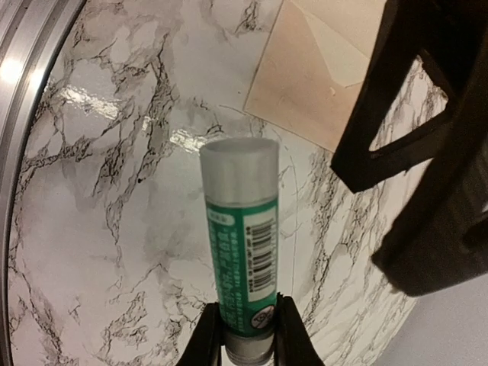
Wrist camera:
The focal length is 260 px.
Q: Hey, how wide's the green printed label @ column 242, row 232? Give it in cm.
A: About 1.7 centimetres.
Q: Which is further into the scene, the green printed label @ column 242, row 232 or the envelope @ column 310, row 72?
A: The envelope.
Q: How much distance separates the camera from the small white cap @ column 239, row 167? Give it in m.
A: About 0.057 metres.
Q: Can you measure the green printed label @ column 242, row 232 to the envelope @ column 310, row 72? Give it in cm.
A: About 19.4 centimetres.
